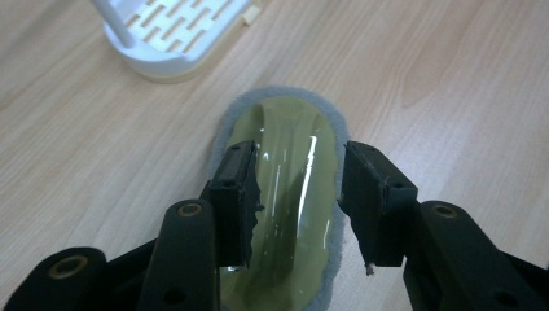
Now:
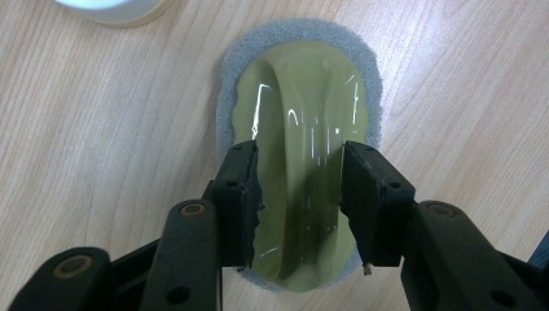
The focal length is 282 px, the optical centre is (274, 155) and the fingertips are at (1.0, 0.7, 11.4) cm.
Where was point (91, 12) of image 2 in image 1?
[142, 63]
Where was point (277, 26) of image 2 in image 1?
[272, 89]
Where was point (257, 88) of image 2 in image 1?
[248, 129]
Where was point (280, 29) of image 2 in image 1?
[274, 91]
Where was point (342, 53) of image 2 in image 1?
[319, 111]
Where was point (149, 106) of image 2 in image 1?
[161, 140]
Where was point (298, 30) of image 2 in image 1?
[287, 93]
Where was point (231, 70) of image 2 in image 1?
[232, 113]
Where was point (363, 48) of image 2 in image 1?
[335, 112]
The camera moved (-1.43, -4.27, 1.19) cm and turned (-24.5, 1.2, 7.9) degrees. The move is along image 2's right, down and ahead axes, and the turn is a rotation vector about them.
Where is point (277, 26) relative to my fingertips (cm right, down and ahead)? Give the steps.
In image 1: (272, 89)
Lens distortion: small
Without the rotation = (272, 89) rotated by (24.5, -1.2, -7.9) degrees = (244, -61)
Disparity in y = -61 - 26 = -87 px
Pixels from centre = -61 - 155 = -216 px
Depth = (focal length * move down - pixels from centre * move ahead) / disparity = (282 * (-4.27) - (-216) * 1.19) / (-87) = (-1204.14 - (-257.04)) / (-87) = -947.1 / (-87) = 10.9 cm
Right of the camera = (x - centre x) * depth / focal length = (277 - 274) * 10.9 / 282 = 0.1 cm
Down from the camera = (y - centre y) * depth / focal length = (26 - 155) * 10.9 / 282 = -5.0 cm
Offset = (right, down, depth) - fingertips = (0.1, -5.0, 10.9) - (1.0, 0.7, 11.4) = (-0.9, -5.7, -0.5) cm
Between the fingers? no
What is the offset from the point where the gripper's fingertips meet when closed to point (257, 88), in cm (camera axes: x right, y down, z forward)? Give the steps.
In image 1: (248, 129)
Lens distortion: small
Without the rotation = (248, 129) rotated by (24.5, -1.2, -7.9) degrees = (225, -1)
Disparity in y = -1 - 88 = -89 px
Pixels from centre = -1 - 155 = -156 px
Depth = (focal length * move down - pixels from centre * move ahead) / disparity = (282 * (-4.27) - (-156) * 1.19) / (-89) = (-1204.14 - (-185.64)) / (-89) = -1018.5 / (-89) = 11.4 cm
Right of the camera = (x - centre x) * depth / focal length = (257 - 274) * 11.4 / 282 = -0.7 cm
Down from the camera = (y - centre y) * depth / focal length = (88 - 155) * 11.4 / 282 = -2.7 cm
Offset = (right, down, depth) - fingertips = (-0.7, -2.7, 11.4) - (1.0, 0.7, 11.4) = (-1.7, -3.4, 0.0) cm
Between the fingers? no
